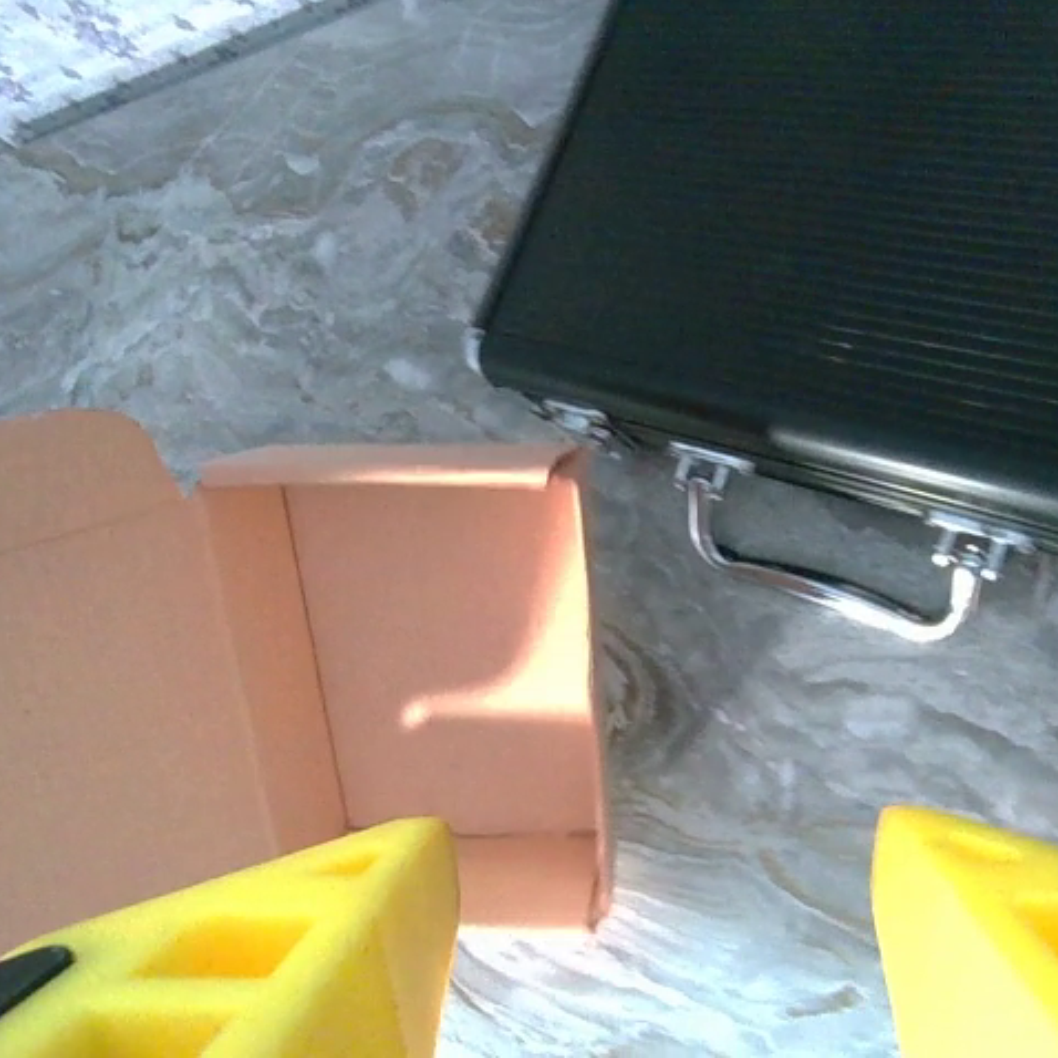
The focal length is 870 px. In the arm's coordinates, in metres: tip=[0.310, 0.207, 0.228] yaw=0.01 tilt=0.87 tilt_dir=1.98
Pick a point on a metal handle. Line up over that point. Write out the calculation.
Metal handle: pixel (974, 550)
Going straight down, the gripper lands at: (945, 835)
Error right in the image ≈ 0.024 m
Error up in the image ≈ 0.083 m
Image right, in the arm's axes = (cos(yaw), sin(yaw)) = (cos(0.01), sin(0.01)) = (1.000, 0.010)
Image up, in the arm's axes = (-sin(yaw), cos(yaw)) = (-0.010, 1.000)
Move = error right * image right + error up * image up = 0.024 * (1.000, 0.010) + 0.083 * (-0.010, 1.000) = (0.023, 0.083) m
New position = tip + move = (0.310, 0.207) + (0.023, 0.083) = (0.333, 0.290) m
Distance to move = sqrt(0.023^2 + 0.083^2) = 0.086 m
Lined up before moving (within 0.02 m)? 0.086 >= 0.02, so no
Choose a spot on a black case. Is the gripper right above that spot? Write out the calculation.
Black case: pixel (1003, 262)
Going straight down, the gripper lands at: (945, 835)
Error right in the image ≈ 0.046 m
Error up in the image ≈ 0.156 m
Image right, in the arm's axes = (cos(yaw), sin(yaw)) = (cos(0.01), sin(0.01)) = (1.000, 0.010)
Image up, in the arm's axes = (-sin(yaw), cos(yaw)) = (-0.010, 1.000)
Move = error right * image right + error up * image up = 0.046 * (1.000, 0.010) + 0.156 * (-0.010, 1.000) = (0.044, 0.156) m
New position = tip + move = (0.310, 0.207) + (0.044, 0.156) = (0.354, 0.363) m
Distance to move = sqrt(0.044^2 + 0.156^2) = 0.162 m
Lined up (within 0.02 m)? 0.162 >= 0.02, so no
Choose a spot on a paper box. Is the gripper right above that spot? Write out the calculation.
Paper box: pixel (326, 642)
Going straight down, the gripper lands at: (945, 835)
Error right in the image ≈ -0.171 m
Error up in the image ≈ 0.063 m
Image right, in the arm's axes = (cos(yaw), sin(yaw)) = (cos(0.01), sin(0.01)) = (1.000, 0.010)
Image up, in the arm's axes = (-sin(yaw), cos(yaw)) = (-0.010, 1.000)
Move = error right * image right + error up * image up = -0.171 * (1.000, 0.010) + 0.063 * (-0.010, 1.000) = (-0.172, 0.061) m
New position = tip + move = (0.310, 0.207) + (-0.172, 0.061) = (0.138, 0.268) m
Distance to move = sqrt((-0.172)^2 + 0.061^2) = 0.182 m
Lined up (within 0.02 m)? 0.182 >= 0.02, so no
